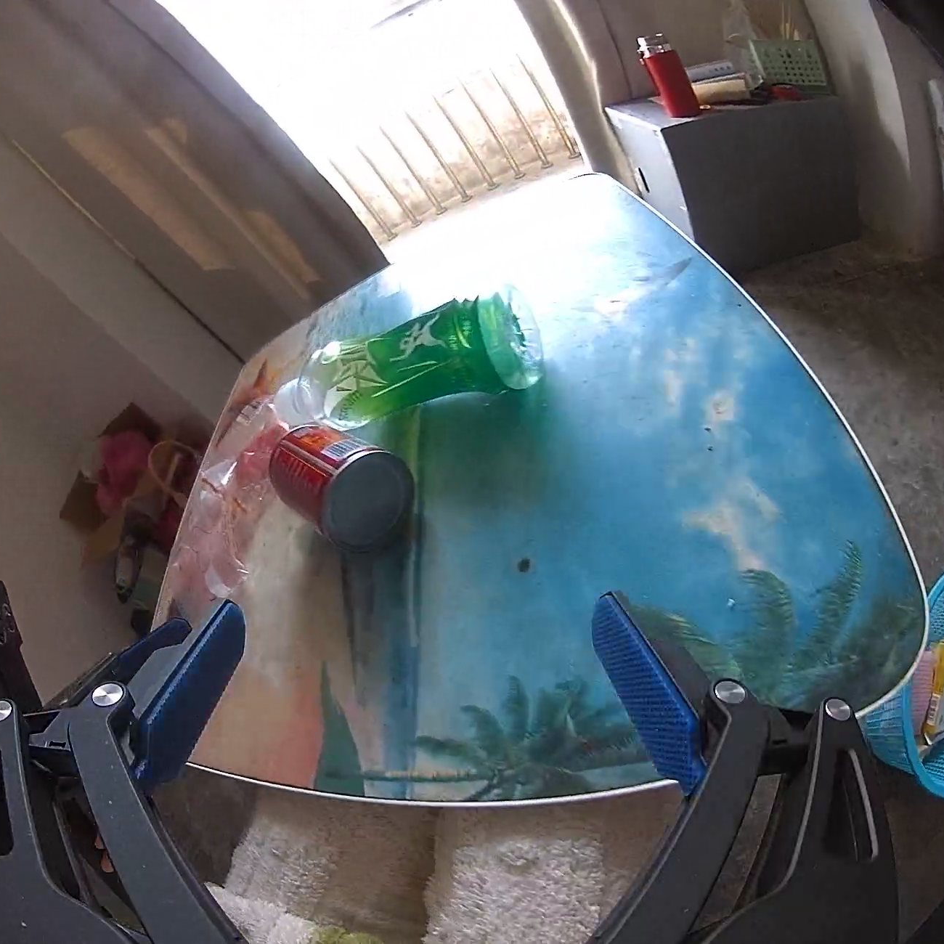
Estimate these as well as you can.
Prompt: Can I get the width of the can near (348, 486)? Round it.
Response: 0.06 metres.

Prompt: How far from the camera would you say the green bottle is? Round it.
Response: 0.25 metres.

